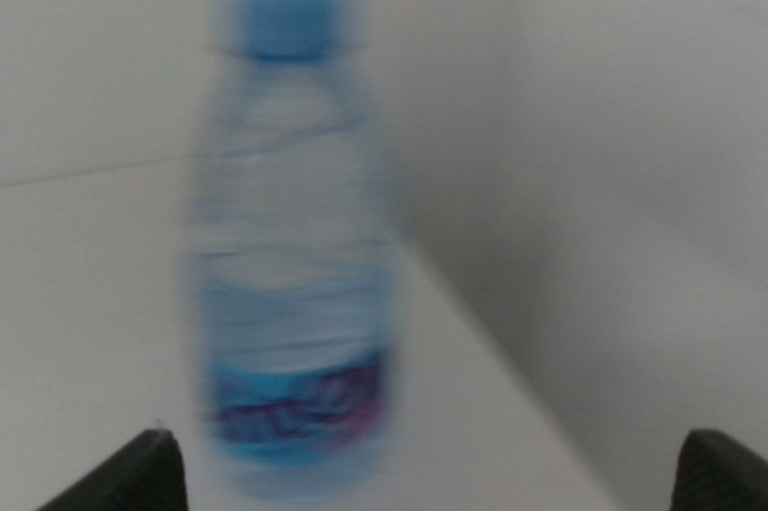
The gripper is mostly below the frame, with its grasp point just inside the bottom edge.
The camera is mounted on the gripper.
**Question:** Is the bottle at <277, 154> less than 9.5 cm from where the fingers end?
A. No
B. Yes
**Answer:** A.

